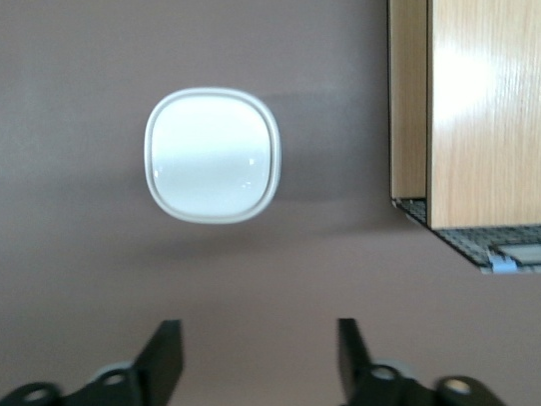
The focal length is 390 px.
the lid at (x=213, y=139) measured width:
5.1 inches.
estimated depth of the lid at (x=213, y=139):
14.5 inches.
